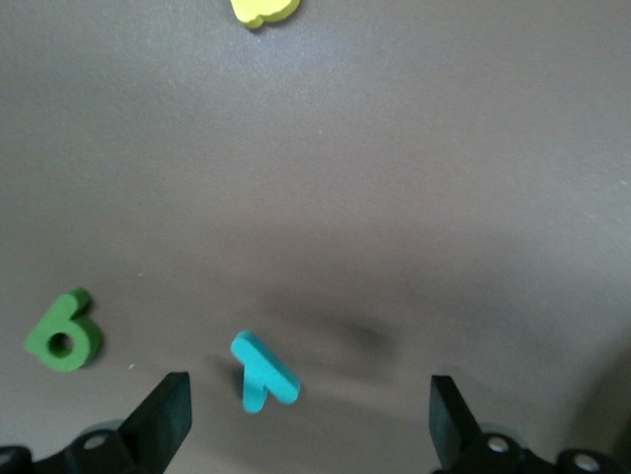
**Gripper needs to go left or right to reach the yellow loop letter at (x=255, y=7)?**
For the yellow loop letter at (x=255, y=7), it's left.

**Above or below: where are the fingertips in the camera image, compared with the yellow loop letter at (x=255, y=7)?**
In the camera image, the fingertips are below the yellow loop letter at (x=255, y=7).

